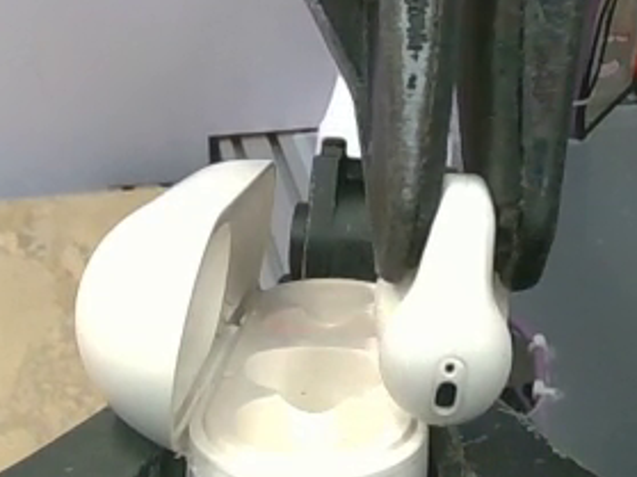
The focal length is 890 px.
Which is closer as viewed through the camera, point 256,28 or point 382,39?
point 382,39

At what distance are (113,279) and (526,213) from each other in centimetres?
4.1

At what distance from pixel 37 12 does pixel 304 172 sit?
22.6 centimetres

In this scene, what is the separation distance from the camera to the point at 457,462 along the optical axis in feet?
0.29

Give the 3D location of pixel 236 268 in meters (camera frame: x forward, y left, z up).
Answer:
(0.103, 0.009, -0.003)

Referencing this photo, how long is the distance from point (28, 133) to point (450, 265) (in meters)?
0.65

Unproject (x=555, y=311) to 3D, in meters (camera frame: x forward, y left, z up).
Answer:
(0.564, -0.152, -0.047)

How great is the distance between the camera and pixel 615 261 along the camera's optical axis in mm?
610

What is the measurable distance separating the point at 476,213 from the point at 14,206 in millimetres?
616

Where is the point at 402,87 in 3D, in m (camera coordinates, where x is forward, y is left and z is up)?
(0.084, -0.008, 0.014)

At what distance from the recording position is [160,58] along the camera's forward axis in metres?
0.68

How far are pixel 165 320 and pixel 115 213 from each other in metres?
0.58

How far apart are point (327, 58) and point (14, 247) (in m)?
0.28

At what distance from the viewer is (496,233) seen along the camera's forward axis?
0.286 ft

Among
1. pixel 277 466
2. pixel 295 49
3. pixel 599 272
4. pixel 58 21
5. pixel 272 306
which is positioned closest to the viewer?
pixel 277 466

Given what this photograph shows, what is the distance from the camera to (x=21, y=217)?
2.113ft

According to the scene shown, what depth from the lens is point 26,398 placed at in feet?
1.64

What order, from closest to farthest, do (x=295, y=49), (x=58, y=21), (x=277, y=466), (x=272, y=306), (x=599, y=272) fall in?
(x=277, y=466) → (x=272, y=306) → (x=599, y=272) → (x=58, y=21) → (x=295, y=49)

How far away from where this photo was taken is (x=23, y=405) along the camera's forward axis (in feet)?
1.63

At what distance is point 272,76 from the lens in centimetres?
70.9

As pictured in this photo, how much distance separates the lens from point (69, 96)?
0.68 meters

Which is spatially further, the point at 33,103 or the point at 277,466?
the point at 33,103
